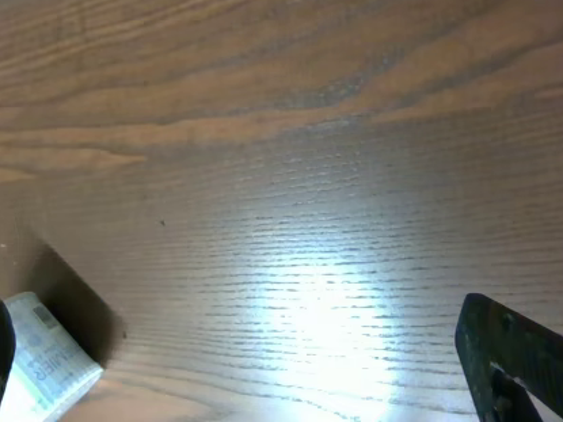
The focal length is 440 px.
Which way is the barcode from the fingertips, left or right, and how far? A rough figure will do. Left 14 cm.
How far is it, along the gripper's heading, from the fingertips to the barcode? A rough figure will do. 18 cm.
